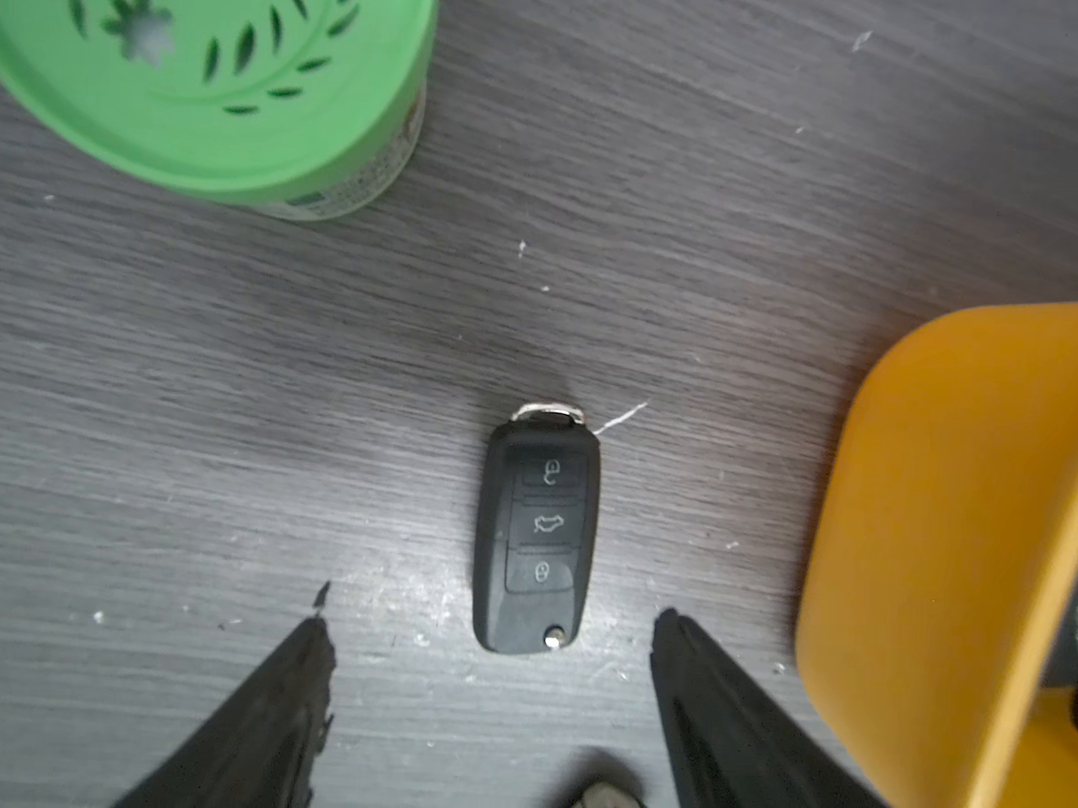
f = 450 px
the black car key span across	3 cm.
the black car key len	7 cm.
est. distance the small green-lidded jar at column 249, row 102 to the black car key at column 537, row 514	10 cm.
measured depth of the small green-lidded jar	7 cm.
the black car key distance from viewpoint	12 cm.
